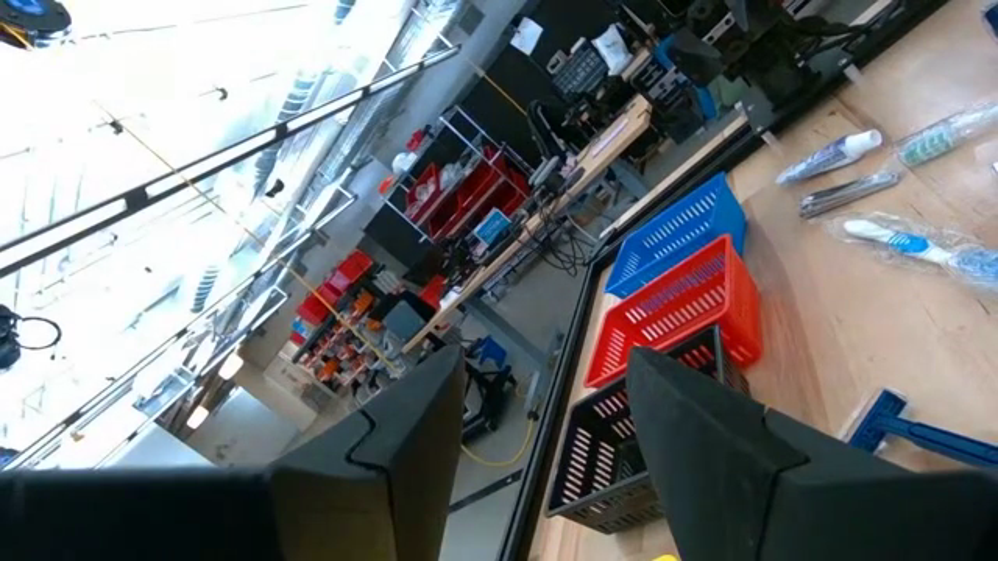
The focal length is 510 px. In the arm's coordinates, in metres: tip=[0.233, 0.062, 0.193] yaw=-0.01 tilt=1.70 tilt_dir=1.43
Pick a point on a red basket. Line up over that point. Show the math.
Red basket: at (702, 295)
Where the gripper would land: below the image
Offset right in the image ~ 0.085 m
Offset up in the image ~ 0.352 m
Image right, in the arm's axes = (cos(yaw), sin(yaw)) = (cos(-0.01), sin(-0.01)) = (1.000, -0.010)
Image up, in the arm's axes = (-sin(yaw), cos(yaw)) = (0.010, 1.000)
Move = offset right * image right + offset up * image up = 0.085 * (1.000, -0.010) + 0.352 * (0.010, 1.000) = (0.089, 0.351) m
Goal = tip + move = (0.233, 0.062) + (0.089, 0.351) = (0.322, 0.413) m
Distance to move = sqrt(0.089**2 + 0.351**2) = 0.362 m
Lined up before moving (within 0.02 m)? 0.362 >= 0.02, so no
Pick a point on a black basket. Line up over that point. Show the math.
Black basket: at (604, 497)
Where the gripper would land: below the image
Offset right in the image ~ -0.073 m
Offset up in the image ~ 0.199 m
Image right, in the arm's axes = (cos(yaw), sin(yaw)) = (cos(-0.01), sin(-0.01)) = (1.000, -0.010)
Image up, in the arm's axes = (-sin(yaw), cos(yaw)) = (0.010, 1.000)
Move = offset right * image right + offset up * image up = -0.073 * (1.000, -0.010) + 0.199 * (0.010, 1.000) = (-0.071, 0.200) m
Goal = tip + move = (0.233, 0.062) + (-0.071, 0.200) = (0.162, 0.262) m
Distance to move = sqrt((-0.071)**2 + 0.200**2) = 0.212 m
Lined up before moving (within 0.02 m)? 0.212 >= 0.02, so no
